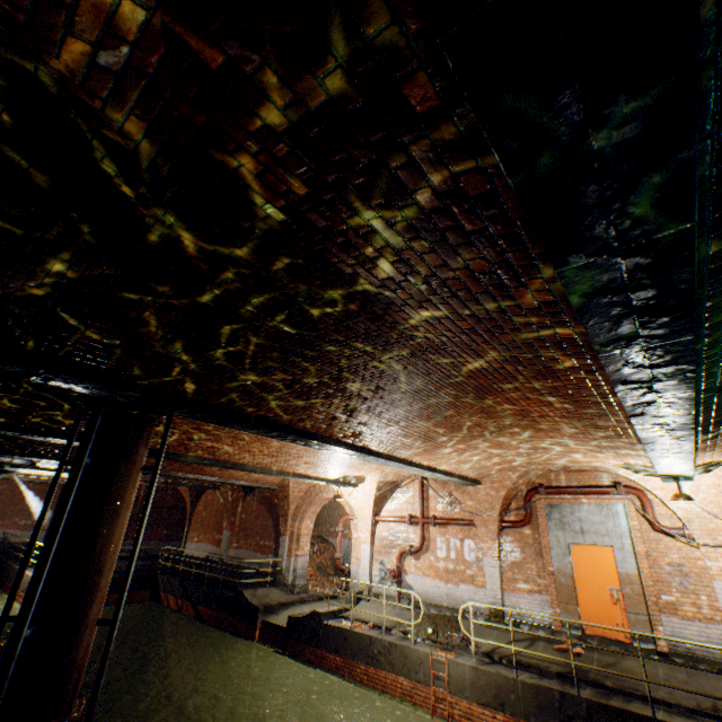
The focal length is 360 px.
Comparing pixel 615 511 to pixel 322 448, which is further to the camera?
pixel 615 511

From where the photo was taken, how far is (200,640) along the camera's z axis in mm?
15398

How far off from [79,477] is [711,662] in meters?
13.0

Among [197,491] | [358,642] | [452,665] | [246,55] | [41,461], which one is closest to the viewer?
[246,55]

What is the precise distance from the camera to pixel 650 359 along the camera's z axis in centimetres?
276

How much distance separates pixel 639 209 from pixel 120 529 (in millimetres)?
7212

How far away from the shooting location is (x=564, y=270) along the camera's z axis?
188cm

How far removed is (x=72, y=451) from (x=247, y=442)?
635cm

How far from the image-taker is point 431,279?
251 centimetres

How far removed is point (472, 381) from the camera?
4562 millimetres

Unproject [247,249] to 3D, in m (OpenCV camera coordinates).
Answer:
(-0.80, -0.79, 2.56)

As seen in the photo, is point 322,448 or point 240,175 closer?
point 240,175

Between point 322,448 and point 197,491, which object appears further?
point 197,491

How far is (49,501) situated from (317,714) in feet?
34.7

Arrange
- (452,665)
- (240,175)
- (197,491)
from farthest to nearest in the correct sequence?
(197,491), (452,665), (240,175)

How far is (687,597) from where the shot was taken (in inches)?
335

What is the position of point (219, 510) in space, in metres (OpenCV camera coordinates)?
(-8.47, 8.94, 21.59)

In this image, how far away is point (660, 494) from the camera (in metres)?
8.82

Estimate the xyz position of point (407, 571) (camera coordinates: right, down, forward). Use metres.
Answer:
(1.68, 7.57, 12.99)

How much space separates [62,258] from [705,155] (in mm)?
3776

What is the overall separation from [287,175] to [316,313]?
1.54 m

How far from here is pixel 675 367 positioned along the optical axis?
9.39 ft

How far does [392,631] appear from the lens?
36.4 ft
